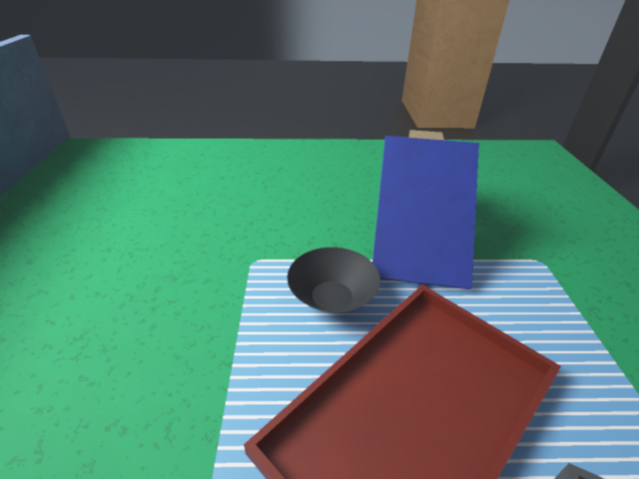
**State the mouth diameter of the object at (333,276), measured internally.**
117 millimetres.

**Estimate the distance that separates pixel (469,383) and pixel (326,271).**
224 millimetres.

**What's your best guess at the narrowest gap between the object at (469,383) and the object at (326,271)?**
27 millimetres.

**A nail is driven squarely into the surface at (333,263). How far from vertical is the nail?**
47°.

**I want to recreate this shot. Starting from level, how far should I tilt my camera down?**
38°.

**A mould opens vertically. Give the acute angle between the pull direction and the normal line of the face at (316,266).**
47°.

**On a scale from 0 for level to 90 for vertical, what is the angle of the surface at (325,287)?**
1°.

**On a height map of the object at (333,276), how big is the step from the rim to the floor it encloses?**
35 millimetres.

